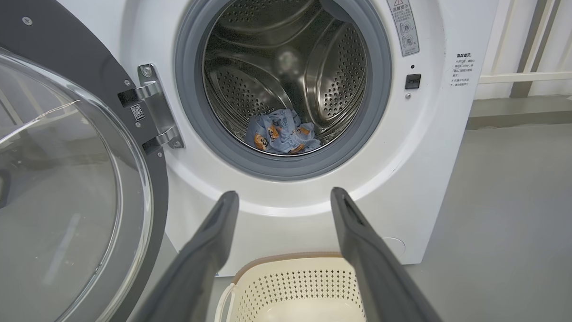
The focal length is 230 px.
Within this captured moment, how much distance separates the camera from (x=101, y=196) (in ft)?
0.854

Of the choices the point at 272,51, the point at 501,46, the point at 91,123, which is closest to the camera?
the point at 91,123

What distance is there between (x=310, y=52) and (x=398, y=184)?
16.11 inches

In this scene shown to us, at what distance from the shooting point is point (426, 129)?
35.2 cm

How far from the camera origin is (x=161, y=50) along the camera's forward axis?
0.311 metres

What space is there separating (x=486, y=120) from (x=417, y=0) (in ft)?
3.891

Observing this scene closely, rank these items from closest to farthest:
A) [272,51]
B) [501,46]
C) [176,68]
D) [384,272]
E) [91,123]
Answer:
[384,272] < [91,123] < [176,68] < [272,51] < [501,46]

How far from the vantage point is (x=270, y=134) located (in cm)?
50.0

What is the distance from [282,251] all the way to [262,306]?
0.410ft

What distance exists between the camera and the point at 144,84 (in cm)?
32.8

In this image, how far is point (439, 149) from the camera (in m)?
0.369

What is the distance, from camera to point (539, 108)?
1094mm

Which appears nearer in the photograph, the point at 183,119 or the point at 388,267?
the point at 388,267

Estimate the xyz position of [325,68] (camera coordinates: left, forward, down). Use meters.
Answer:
(-0.108, 0.625, -0.253)

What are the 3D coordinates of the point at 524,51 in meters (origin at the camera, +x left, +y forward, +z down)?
(-1.181, 1.042, -0.541)

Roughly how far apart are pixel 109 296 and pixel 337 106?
629mm

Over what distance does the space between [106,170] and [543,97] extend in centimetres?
192.3

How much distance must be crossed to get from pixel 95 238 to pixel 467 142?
122.9cm

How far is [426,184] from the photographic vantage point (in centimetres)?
40.7

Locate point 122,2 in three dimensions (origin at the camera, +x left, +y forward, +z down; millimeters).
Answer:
(196, 265, -190)

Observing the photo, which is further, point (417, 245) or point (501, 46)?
point (501, 46)

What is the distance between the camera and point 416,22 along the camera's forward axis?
0.288m

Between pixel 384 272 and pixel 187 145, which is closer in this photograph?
pixel 384 272
